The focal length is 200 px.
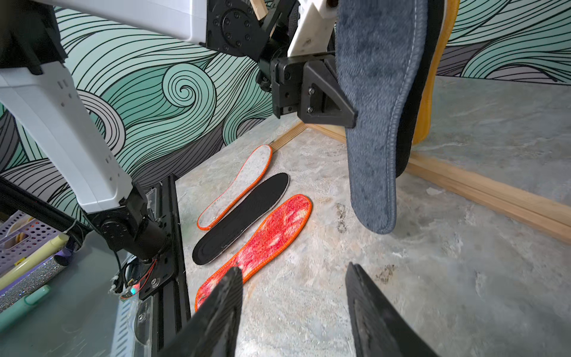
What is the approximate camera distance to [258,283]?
310 mm

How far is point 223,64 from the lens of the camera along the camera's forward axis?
0.649 m

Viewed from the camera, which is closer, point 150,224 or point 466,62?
point 150,224

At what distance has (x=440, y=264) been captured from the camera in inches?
9.42

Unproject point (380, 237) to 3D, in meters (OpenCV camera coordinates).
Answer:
(0.130, 0.082, 0.288)

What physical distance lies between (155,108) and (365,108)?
2.154ft

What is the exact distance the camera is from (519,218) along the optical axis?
23.0 cm

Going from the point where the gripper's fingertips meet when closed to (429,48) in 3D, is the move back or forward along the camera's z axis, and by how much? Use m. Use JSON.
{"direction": "forward", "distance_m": 0.038}

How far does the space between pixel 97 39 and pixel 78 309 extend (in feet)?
1.911

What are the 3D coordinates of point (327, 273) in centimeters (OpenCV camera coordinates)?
(5.2, 12.7, 28.0)

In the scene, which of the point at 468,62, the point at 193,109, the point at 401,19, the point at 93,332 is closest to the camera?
the point at 401,19

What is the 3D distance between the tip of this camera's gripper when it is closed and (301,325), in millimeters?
197

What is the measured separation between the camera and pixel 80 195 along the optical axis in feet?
0.991

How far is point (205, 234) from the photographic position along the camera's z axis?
16.41 inches

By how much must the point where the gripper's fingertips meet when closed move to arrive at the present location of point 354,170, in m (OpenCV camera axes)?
(0.072, -0.057, 0.130)

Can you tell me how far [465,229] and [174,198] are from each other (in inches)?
25.33

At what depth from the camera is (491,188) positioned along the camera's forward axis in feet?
0.787

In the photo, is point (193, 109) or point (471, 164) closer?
point (471, 164)

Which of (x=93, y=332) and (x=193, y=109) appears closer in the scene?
(x=93, y=332)

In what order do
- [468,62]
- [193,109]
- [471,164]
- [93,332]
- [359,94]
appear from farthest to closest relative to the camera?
[193,109] → [468,62] → [93,332] → [471,164] → [359,94]

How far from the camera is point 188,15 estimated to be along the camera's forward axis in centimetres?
23.6

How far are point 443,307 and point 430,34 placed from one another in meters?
0.241

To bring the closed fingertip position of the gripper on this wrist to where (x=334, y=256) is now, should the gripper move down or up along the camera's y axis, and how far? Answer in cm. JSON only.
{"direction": "down", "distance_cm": 5.9}

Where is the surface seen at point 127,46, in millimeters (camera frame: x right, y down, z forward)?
(-432, -320, 529)

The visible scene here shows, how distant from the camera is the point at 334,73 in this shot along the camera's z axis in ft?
0.664

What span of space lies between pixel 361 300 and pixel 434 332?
0.624 feet

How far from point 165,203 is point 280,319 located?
47.9 cm
